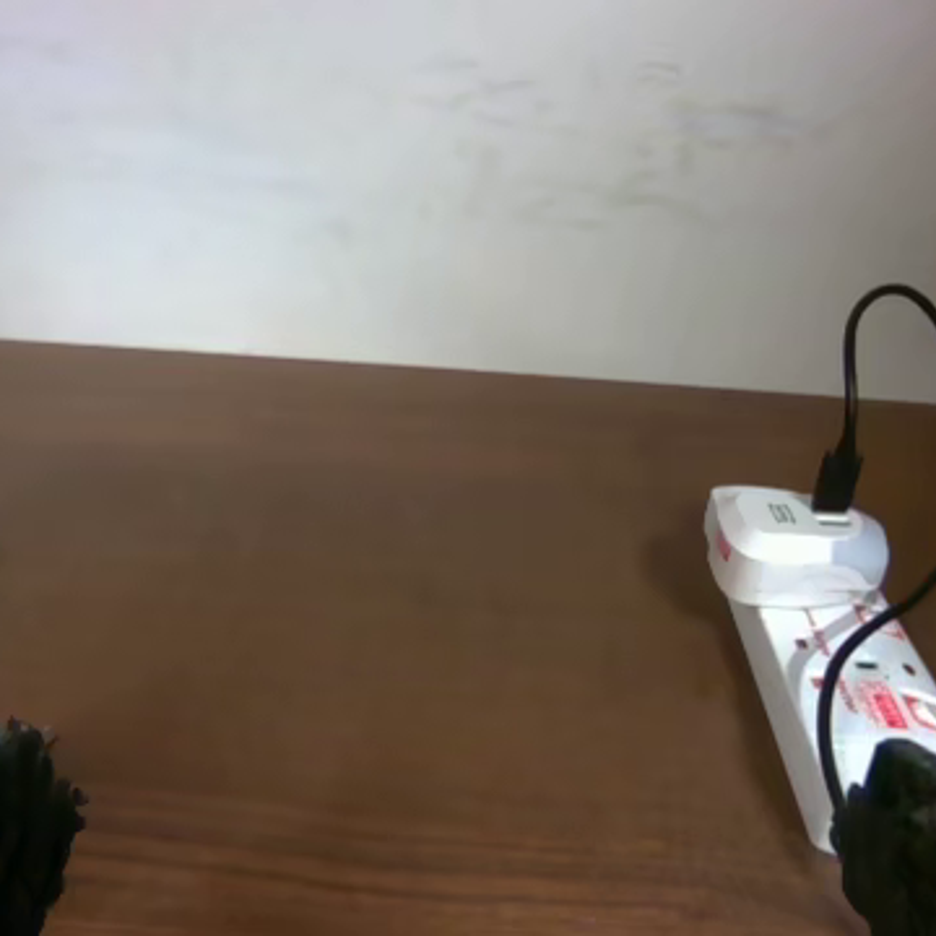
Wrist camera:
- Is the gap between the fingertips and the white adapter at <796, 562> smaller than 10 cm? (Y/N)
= N
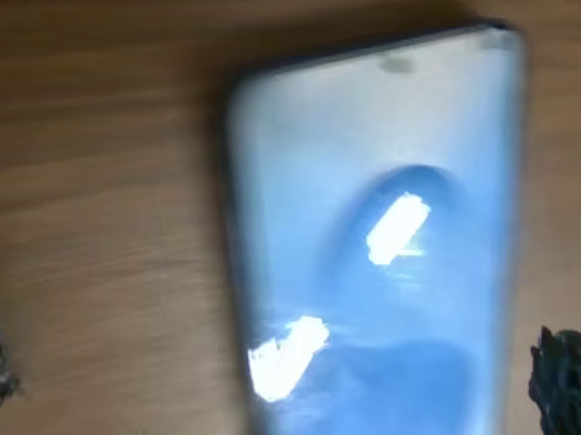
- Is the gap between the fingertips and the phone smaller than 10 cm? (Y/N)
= Y
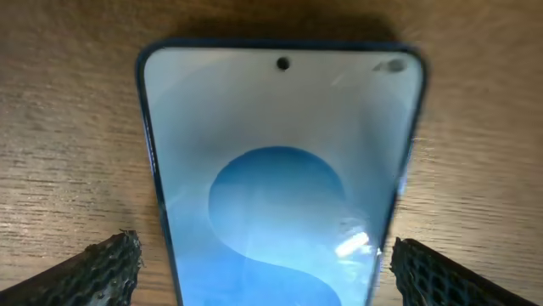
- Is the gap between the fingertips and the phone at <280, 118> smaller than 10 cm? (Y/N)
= Y
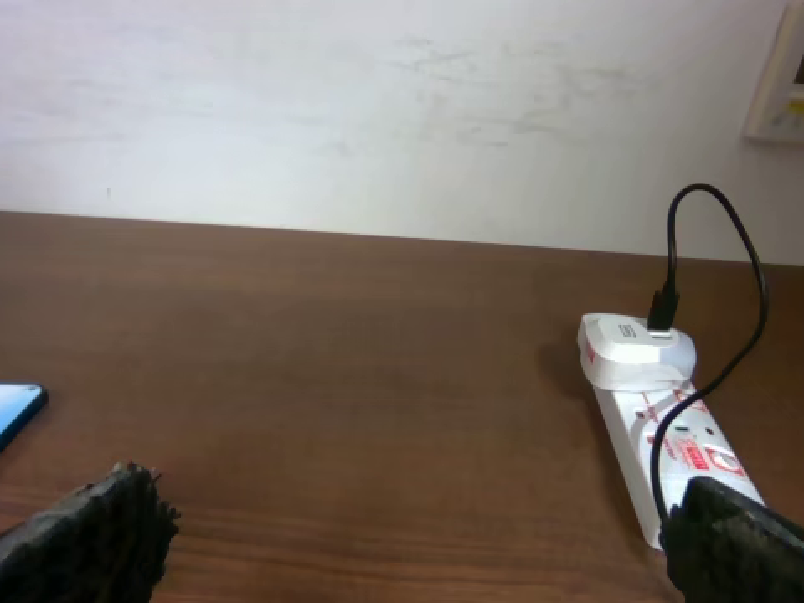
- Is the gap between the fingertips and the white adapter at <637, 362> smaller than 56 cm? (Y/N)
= Y
